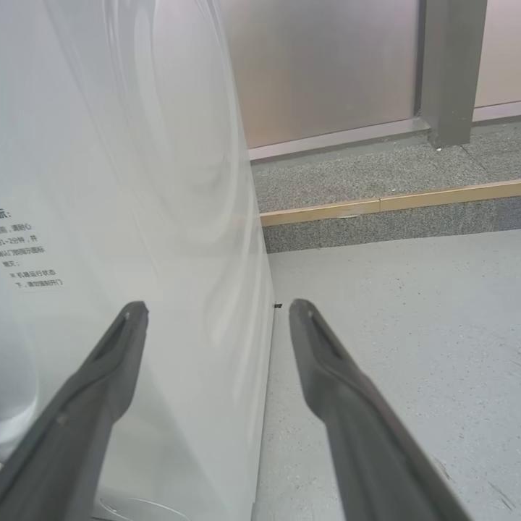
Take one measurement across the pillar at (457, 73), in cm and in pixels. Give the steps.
True size: about 13.4 cm
Endpoints: (422, 72), (478, 75)
Size in the image = sqrt((478 - 422)^2 + (75 - 72)^2) = 56 px
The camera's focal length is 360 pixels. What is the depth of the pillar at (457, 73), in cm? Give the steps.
Distance from the camera = focal length * true size / size in the image = 360 * 13.4 / 56 = 86.1 cm
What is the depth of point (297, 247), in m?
0.921
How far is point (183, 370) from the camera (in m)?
0.279
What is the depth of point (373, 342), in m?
0.646
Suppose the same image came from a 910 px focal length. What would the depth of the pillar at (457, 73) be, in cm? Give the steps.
Distance from the camera = focal length * true size / size in the image = 910 * 13.4 / 56 = 217.8 cm
